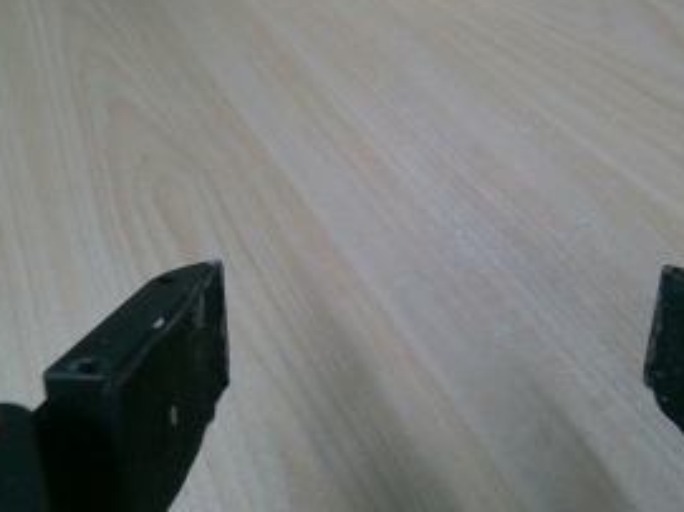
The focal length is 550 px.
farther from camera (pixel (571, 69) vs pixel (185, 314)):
pixel (571, 69)
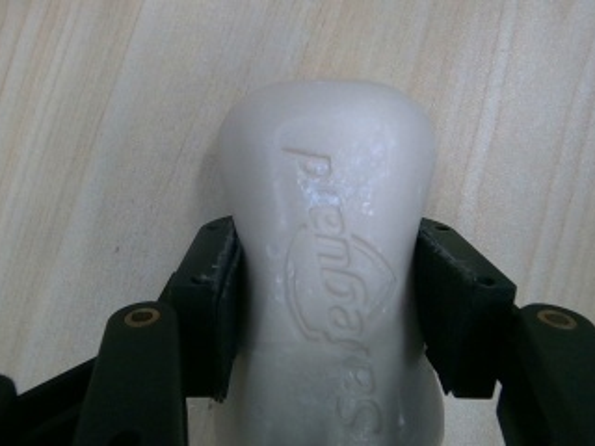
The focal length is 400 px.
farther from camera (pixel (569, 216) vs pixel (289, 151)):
pixel (569, 216)
